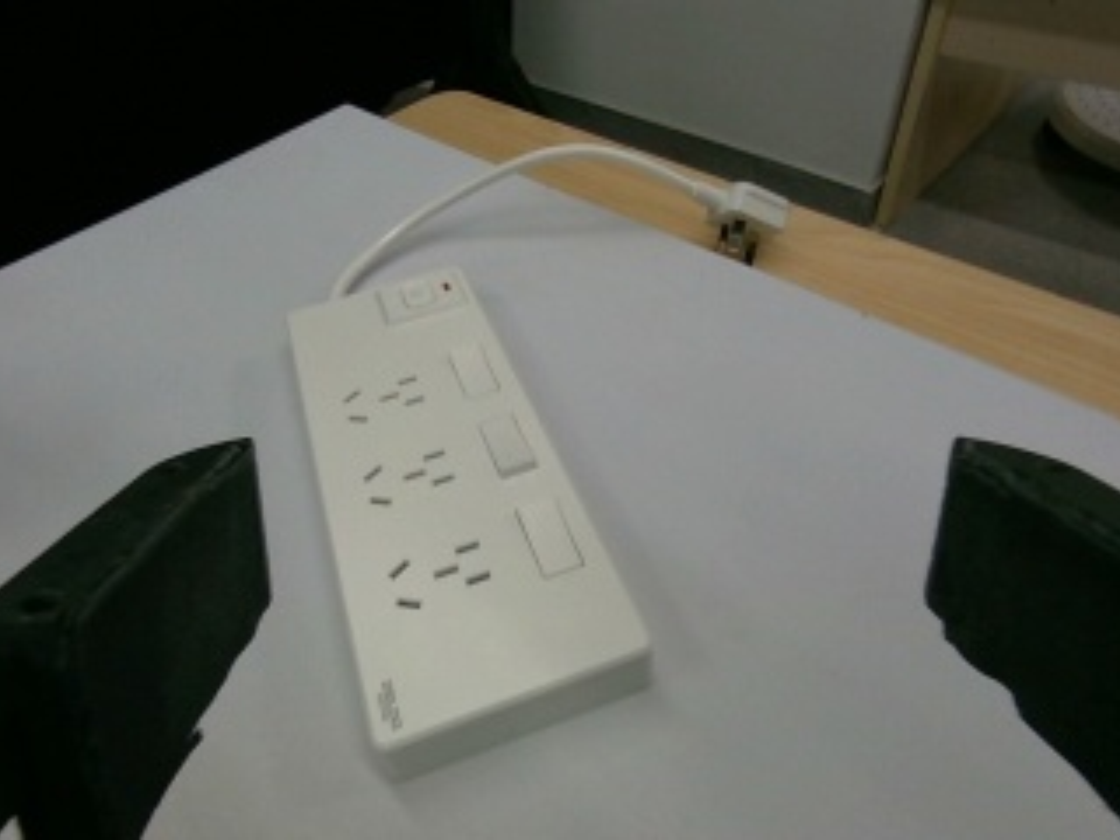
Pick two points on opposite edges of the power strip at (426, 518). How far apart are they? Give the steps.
Real span ~ 8.3 cm
Edge pixels: (335, 549), (564, 473)
Span in the image = sqrt((564 - 335)**2 + (549 - 473)**2) = 241 px
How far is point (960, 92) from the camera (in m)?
1.41
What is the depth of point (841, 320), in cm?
35.0
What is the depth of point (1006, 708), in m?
0.22
